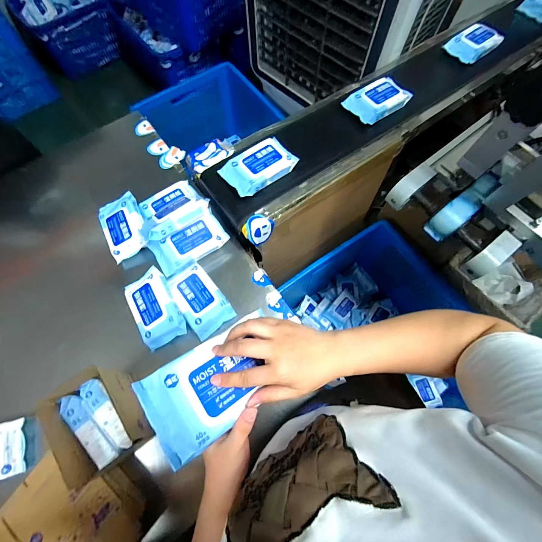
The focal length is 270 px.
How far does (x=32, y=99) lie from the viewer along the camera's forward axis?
1.60 meters

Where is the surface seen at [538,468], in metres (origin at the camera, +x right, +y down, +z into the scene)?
(0.162, 0.120, 0.164)

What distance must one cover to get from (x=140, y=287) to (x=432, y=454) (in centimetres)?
64.5

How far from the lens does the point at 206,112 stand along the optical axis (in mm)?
1498

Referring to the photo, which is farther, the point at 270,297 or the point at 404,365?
the point at 270,297

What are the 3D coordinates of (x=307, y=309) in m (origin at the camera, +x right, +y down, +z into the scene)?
(0.175, 0.182, 1.295)

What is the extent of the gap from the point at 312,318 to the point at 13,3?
2.57 meters

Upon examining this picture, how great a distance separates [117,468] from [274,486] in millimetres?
510

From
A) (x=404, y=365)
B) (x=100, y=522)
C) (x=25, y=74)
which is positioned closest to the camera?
(x=404, y=365)

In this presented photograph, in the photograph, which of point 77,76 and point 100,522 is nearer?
point 100,522

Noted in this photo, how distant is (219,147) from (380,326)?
639 mm

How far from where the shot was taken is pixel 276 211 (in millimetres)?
672

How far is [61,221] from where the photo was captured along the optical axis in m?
1.09

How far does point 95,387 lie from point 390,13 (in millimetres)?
1212

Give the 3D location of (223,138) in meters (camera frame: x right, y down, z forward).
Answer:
(-0.285, -0.789, 1.611)

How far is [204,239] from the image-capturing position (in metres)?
0.68

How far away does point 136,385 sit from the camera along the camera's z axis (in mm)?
321

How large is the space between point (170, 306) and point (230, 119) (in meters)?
1.29

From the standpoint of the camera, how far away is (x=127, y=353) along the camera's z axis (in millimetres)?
860

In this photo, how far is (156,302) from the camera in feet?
2.10

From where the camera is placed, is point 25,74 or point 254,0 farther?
point 25,74

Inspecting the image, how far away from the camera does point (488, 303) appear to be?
1.03m

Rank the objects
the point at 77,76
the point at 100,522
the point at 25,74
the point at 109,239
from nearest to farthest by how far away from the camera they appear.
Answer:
the point at 100,522 → the point at 109,239 → the point at 25,74 → the point at 77,76
